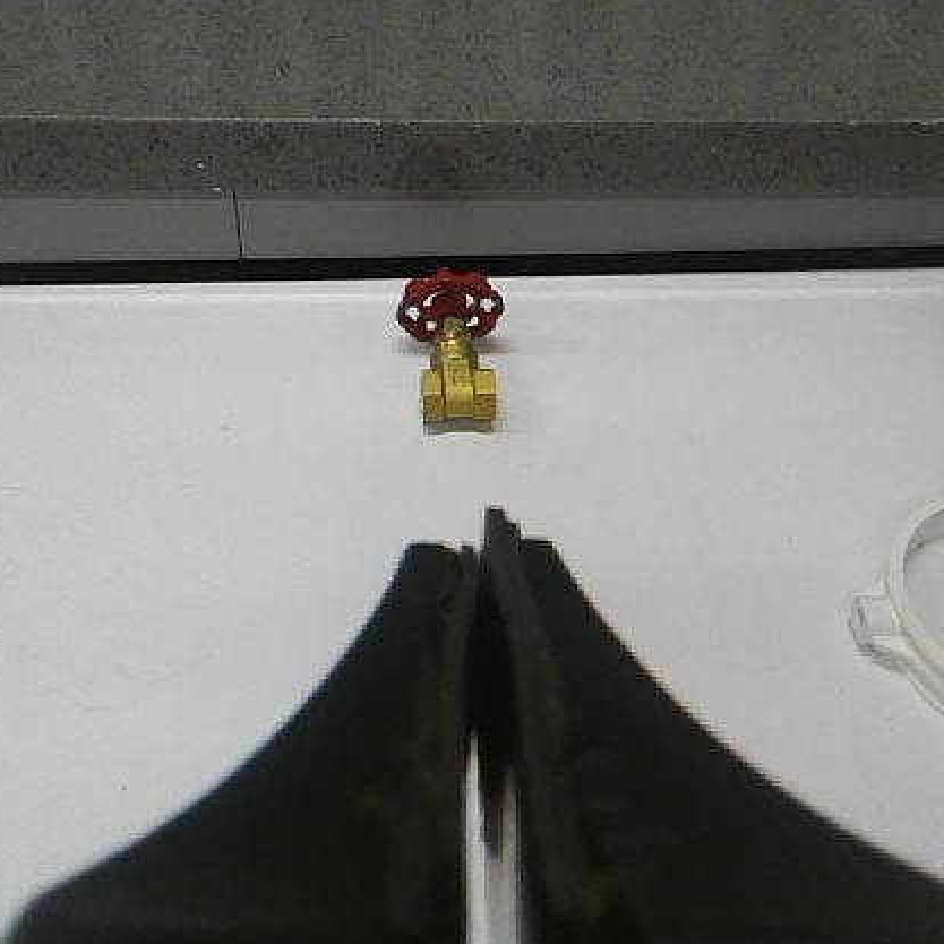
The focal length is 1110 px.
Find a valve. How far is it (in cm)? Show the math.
Position in the image: (451, 309)
Opposite edges: (450, 270), (450, 419)
Apparent size = 419 − 270 = 149 px
Actual size ≈ 7.3 cm
Depth = focal length × actual size ÷ apparent size = 1110 × 7.3 ÷ 149 = 54.4 cm
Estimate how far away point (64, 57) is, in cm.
57.1
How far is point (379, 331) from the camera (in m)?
0.56
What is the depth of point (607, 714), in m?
0.08
